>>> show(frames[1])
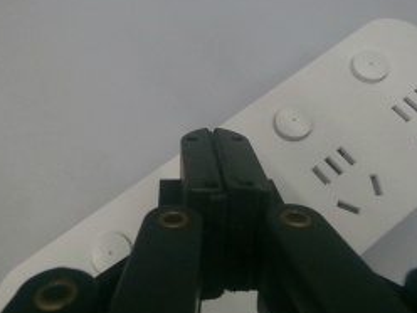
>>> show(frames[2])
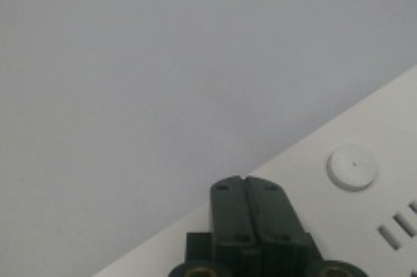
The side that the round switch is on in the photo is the right.
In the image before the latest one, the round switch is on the left.
